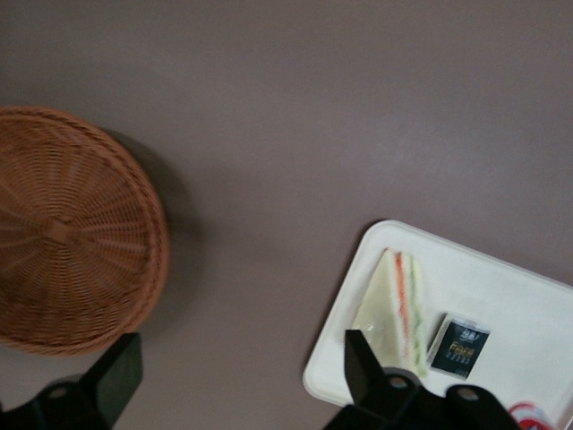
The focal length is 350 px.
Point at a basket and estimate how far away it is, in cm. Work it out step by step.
Location: (64, 223)
Edge pixels: (84, 121), (84, 352)
Size in pixels = 352 - 121 = 231 px
Physical size ≈ 27.0 cm
Distance from the camera = focal length · physical size / size in pixels = 350 · 27.0 / 231 = 40.9 cm
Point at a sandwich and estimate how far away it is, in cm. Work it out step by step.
Location: (395, 299)
Edge pixels: (357, 315), (423, 312)
Size in pixels = √((423 - 357)² + (315 - 312)²) = 66 px
Physical size ≈ 8.8 cm
Distance from the camera = focal length · physical size / size in pixels = 350 · 8.8 / 66 = 46.7 cm
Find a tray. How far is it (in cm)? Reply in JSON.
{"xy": [520, 286], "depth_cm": 44.9}
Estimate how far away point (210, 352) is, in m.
0.47
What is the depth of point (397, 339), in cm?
46.5
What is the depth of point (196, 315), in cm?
46.4
